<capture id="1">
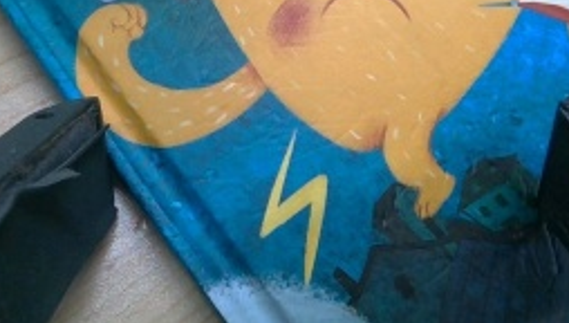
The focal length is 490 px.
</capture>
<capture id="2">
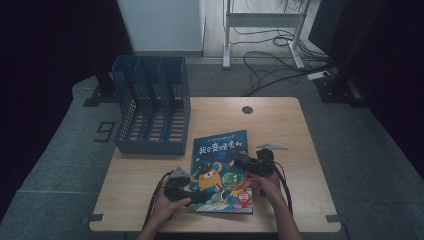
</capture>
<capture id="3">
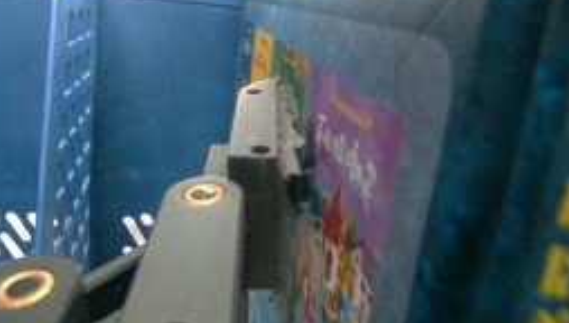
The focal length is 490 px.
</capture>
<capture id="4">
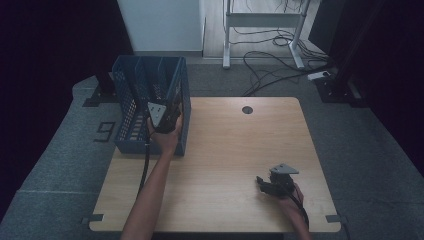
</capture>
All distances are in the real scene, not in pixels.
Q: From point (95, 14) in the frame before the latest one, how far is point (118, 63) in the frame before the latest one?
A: Approximately 1.1 inches
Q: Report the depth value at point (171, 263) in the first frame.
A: Approximately 3.6 inches
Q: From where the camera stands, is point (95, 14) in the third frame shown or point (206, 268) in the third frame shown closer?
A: Point (206, 268) in the third frame shown
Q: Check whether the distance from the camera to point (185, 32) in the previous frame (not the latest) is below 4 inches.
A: No
